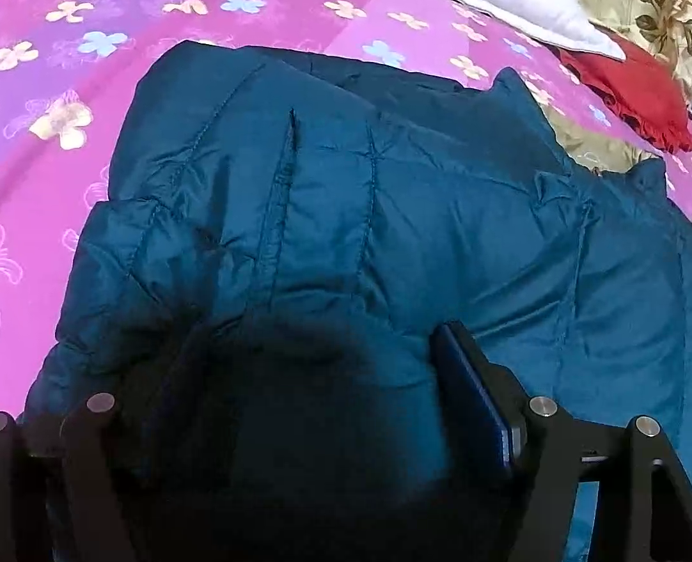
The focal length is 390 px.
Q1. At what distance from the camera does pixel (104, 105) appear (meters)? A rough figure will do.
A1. Approx. 0.17 m

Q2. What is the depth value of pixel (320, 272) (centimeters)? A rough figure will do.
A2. Approx. 12 cm

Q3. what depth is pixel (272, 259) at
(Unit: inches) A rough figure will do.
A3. Approx. 5 in

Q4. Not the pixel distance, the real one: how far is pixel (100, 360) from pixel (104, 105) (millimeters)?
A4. Approx. 159 mm

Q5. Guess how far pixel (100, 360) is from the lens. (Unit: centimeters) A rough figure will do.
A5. Approx. 9 cm

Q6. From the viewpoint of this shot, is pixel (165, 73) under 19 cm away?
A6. Yes

